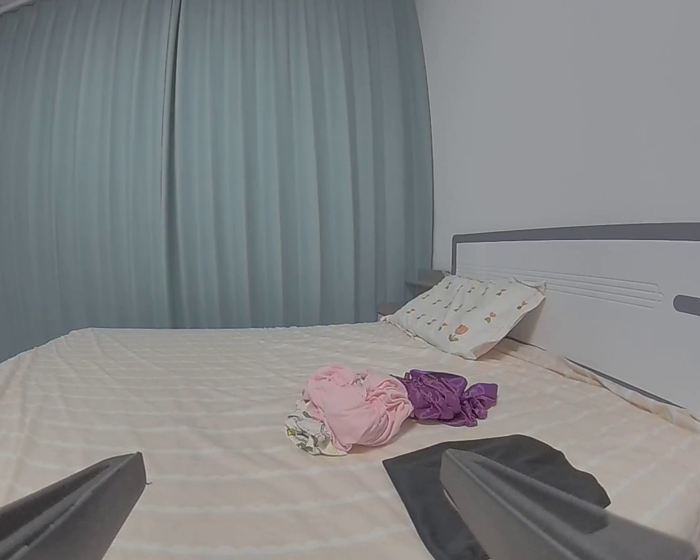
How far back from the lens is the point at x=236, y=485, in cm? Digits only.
43.8
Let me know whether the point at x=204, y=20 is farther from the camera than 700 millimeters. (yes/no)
yes
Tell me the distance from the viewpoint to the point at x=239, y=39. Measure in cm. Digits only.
168.5
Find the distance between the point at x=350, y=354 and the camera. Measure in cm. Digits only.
114.4
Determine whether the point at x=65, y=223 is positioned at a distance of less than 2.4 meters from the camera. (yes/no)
yes
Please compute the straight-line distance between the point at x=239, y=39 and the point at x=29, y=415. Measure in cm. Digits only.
219.4
